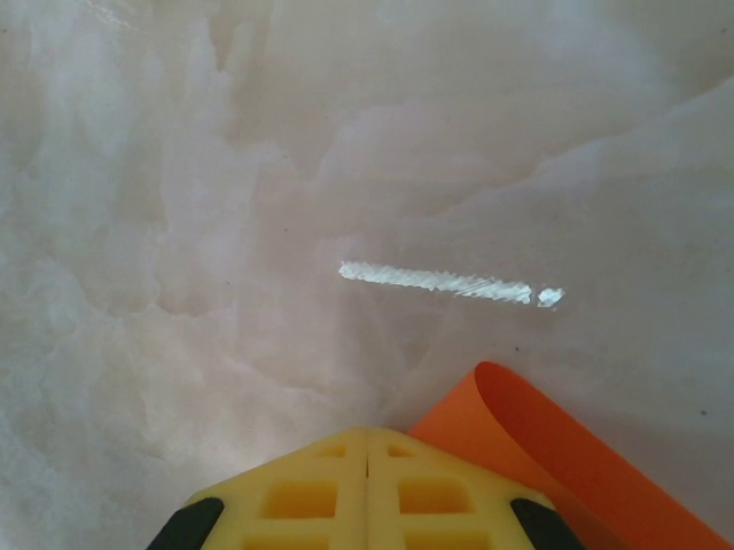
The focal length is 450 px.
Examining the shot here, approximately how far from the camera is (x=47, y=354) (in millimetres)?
152

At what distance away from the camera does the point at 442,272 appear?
0.085 metres

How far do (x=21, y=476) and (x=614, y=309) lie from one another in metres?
0.207

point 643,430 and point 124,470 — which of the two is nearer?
point 643,430

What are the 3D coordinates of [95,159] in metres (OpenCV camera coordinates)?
(-0.080, -0.035, 0.131)

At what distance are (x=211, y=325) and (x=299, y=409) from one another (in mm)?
32

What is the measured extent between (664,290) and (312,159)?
2.74 inches

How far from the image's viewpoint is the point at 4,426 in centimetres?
17.1

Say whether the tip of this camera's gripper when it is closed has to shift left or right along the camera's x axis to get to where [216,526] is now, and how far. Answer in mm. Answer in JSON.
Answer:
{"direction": "left", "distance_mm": 20}

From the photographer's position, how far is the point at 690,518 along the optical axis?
0.214ft

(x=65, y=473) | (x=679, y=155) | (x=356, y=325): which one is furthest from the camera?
(x=65, y=473)

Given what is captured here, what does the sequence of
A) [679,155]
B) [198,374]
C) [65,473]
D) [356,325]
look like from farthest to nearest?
1. [65,473]
2. [198,374]
3. [356,325]
4. [679,155]

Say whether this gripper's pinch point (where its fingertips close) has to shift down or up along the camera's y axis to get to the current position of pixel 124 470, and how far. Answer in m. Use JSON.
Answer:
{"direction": "down", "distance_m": 0.023}

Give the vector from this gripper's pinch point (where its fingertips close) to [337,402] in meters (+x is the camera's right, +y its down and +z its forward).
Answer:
(-0.007, -0.008, 0.005)

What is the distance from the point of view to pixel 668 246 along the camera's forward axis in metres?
0.069

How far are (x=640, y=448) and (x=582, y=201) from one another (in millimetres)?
41

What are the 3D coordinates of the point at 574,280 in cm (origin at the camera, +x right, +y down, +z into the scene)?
(3.4, 0.0, 7.5)

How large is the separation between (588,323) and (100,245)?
0.132 m

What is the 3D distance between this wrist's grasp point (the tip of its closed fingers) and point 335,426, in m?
0.010

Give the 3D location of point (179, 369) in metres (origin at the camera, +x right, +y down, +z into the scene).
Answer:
(-0.051, 0.024, 0.121)

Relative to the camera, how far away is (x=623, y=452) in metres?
0.074

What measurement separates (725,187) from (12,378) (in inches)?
8.48

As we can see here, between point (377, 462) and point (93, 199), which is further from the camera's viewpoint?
point (93, 199)

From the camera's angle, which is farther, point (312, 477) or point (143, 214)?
point (143, 214)

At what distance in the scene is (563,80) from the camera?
0.241 ft

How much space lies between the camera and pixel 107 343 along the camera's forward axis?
0.136 meters

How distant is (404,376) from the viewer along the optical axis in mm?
91
